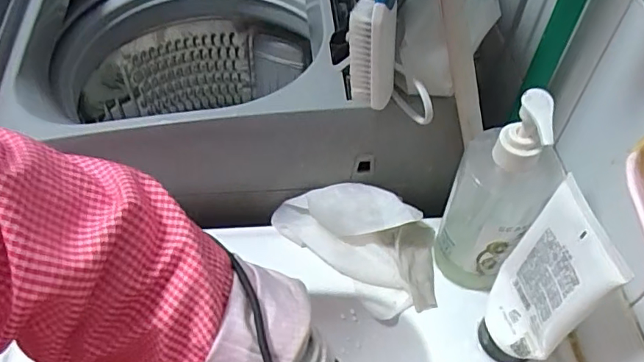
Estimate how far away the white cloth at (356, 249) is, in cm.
49.8
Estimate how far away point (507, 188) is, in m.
0.394
